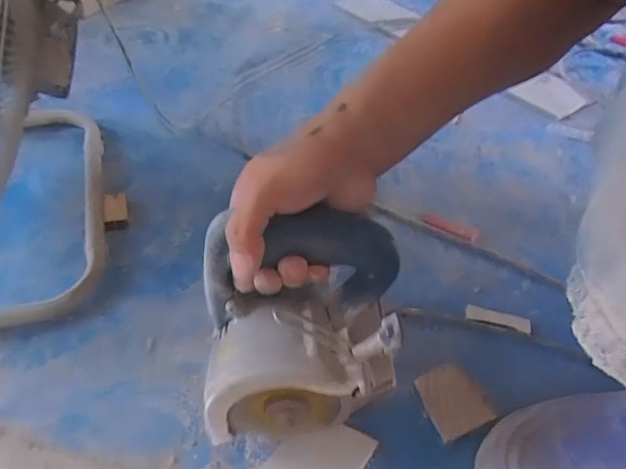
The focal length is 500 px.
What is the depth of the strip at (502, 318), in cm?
57.0
